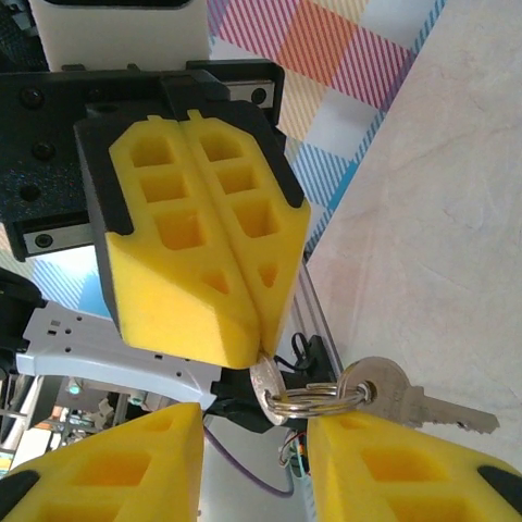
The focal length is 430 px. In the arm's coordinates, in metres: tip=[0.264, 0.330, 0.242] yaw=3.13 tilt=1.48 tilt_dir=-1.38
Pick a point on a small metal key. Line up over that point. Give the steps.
Small metal key: pixel (268, 381)
Where the gripper would land: (267, 426)
Gap right in the image ≈ 0.009 m
Gap up in the image ≈ 0.005 m
Image right, in the arm's axes = (cos(yaw), sin(yaw)) = (cos(3.13), sin(3.13)) = (-1.000, 0.012)
Image up, in the arm's axes = (-sin(yaw), cos(yaw)) = (-0.012, -1.000)
Move = gap right × image right + gap up × image up = 0.009 × (-1.000, 0.012) + 0.005 × (-0.012, -1.000) = (-0.009, -0.005) m
New position = tip + move = (0.264, 0.330) + (-0.009, -0.005) = (0.255, 0.325) m
Distance to move = √((-0.009)² + (-0.005)²) = 0.010 m
Lined up to begin with (within 0.02 m)? 0.010 < 0.02, so yes
